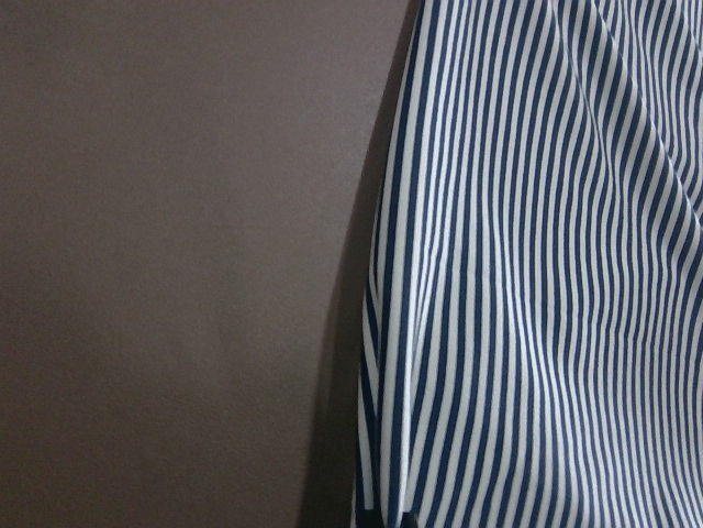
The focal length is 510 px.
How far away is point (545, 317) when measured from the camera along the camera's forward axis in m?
0.21

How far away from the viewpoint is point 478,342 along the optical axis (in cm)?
19.1

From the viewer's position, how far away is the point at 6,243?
0.13 meters

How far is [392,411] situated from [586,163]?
156 millimetres

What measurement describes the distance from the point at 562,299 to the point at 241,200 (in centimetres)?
14.3

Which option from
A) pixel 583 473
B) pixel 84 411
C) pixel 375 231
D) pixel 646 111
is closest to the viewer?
pixel 84 411

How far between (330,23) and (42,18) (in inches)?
3.74

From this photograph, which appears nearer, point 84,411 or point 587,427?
point 84,411

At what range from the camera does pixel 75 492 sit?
132 millimetres

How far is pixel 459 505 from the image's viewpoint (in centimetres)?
17.9

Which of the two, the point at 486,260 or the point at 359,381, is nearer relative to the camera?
the point at 359,381

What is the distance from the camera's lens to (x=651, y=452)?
9.26 inches

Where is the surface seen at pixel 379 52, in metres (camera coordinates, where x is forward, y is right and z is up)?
(0.200, 0.011, 0.084)

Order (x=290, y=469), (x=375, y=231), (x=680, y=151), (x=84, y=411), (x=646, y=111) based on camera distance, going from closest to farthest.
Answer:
(x=84, y=411) → (x=290, y=469) → (x=375, y=231) → (x=646, y=111) → (x=680, y=151)

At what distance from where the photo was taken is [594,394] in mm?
223

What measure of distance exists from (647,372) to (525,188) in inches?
4.22

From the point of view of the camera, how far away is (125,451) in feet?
0.46

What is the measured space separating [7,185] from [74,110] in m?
0.03

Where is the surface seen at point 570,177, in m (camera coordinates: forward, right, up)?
(0.233, 0.100, 0.041)

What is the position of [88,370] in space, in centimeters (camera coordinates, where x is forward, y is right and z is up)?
(13.8, -7.1, -2.8)

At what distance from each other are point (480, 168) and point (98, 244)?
14.5cm

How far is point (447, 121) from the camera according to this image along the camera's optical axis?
0.20 meters
